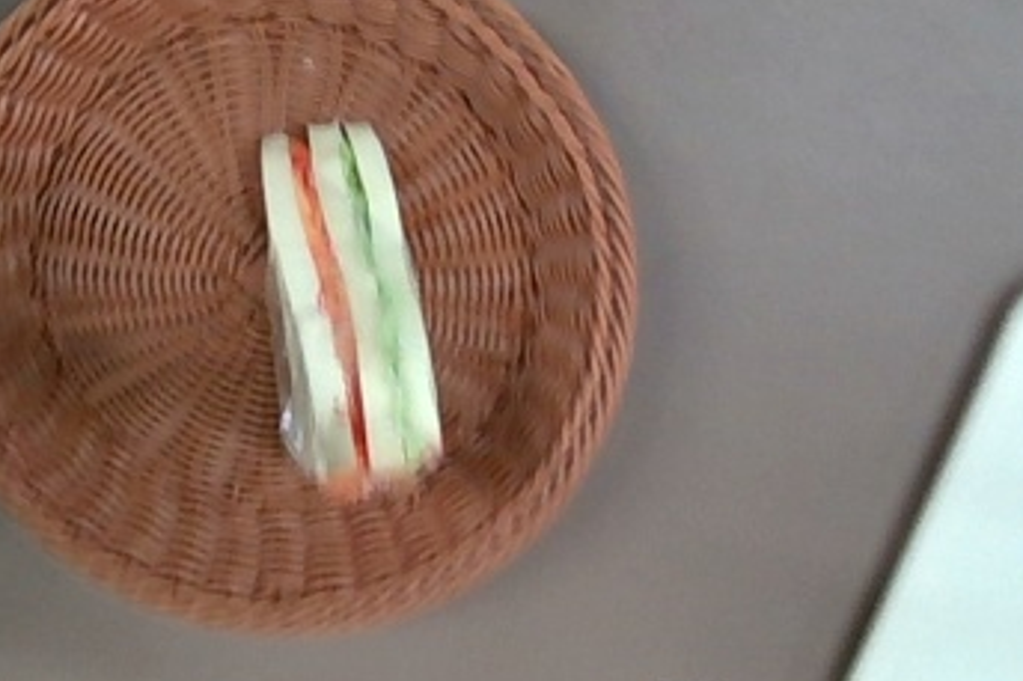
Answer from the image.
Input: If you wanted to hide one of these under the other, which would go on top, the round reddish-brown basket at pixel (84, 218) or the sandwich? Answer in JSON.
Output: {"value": "the round reddish-brown basket"}
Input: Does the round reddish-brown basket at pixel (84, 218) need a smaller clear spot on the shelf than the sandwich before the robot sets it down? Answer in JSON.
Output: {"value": "no"}
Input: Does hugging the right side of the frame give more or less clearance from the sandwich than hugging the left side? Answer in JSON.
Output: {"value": "more"}
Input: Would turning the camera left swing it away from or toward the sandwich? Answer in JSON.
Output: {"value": "toward"}
